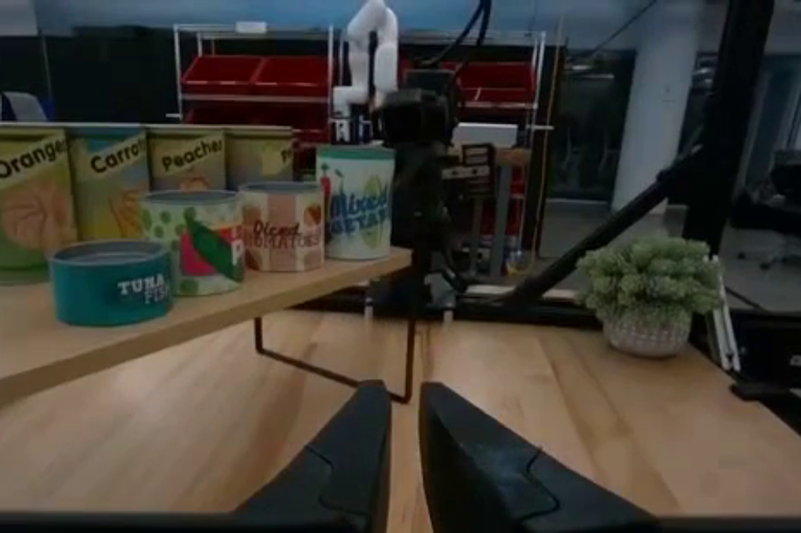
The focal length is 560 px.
Q: left/right + up/down from the tool axis to the green can @ 11,169
Give it in cm.
A: 22.6 to the left, then 2.3 up
Q: what sideways move puts the gripper in line with the small blue-grey-topped can @ 111,275 (cm)?
A: 14.1 to the left
Q: Tell me whether the jaws would still fall short of the small blue-grey-topped can @ 111,275 once pushed 10 cm along their axis.
A: yes
